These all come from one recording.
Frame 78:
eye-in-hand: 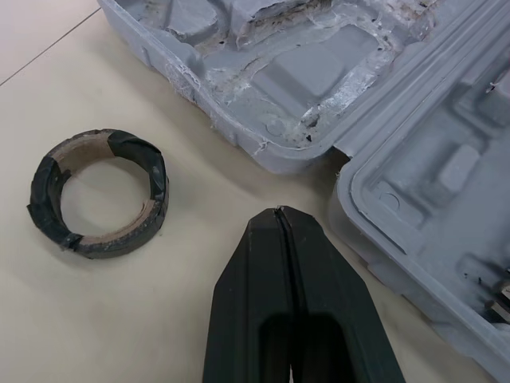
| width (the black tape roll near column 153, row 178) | 4.6 cm |
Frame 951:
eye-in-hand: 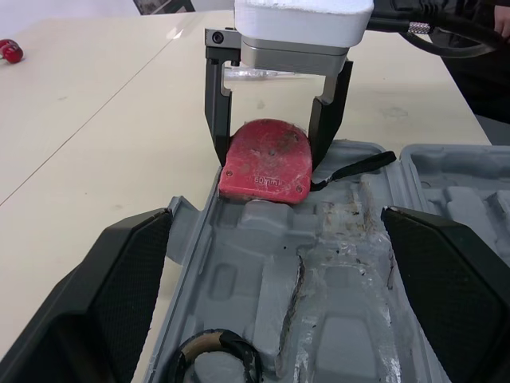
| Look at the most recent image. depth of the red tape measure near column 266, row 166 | 20.4 cm |
